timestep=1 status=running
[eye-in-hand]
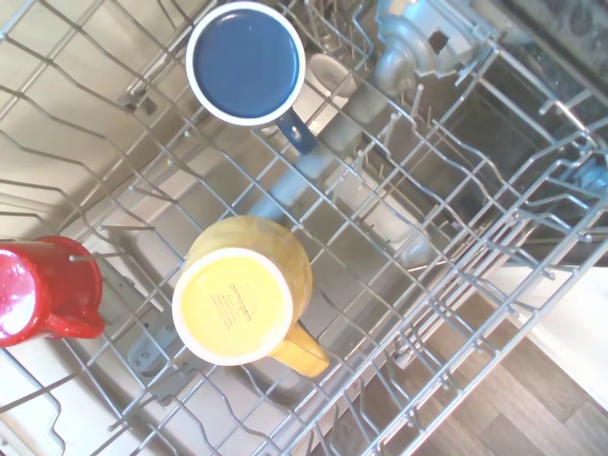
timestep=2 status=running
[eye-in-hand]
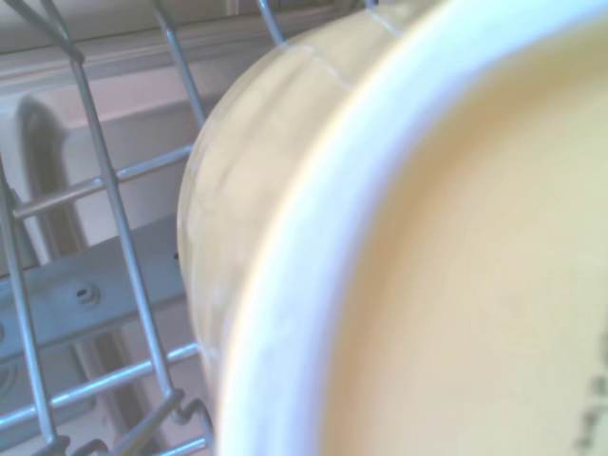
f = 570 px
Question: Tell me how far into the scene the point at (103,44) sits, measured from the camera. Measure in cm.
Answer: 43.0 cm

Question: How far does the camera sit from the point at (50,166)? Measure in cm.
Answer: 39.7 cm

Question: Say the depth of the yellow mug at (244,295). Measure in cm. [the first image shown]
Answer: 37.4 cm

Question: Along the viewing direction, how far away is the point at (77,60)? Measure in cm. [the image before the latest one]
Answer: 45.0 cm

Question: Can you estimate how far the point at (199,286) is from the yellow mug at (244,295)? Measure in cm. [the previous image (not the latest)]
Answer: 3.0 cm

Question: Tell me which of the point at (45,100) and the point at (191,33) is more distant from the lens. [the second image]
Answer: the point at (191,33)

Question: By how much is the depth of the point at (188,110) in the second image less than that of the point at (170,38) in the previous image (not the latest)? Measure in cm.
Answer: 6.9 cm

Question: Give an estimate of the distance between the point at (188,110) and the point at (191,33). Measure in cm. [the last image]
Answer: 6.5 cm

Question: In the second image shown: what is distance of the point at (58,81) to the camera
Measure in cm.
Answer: 40.4 cm

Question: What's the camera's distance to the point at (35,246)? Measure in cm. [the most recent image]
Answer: 38.5 cm

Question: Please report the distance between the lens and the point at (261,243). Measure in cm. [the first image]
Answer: 38.9 cm

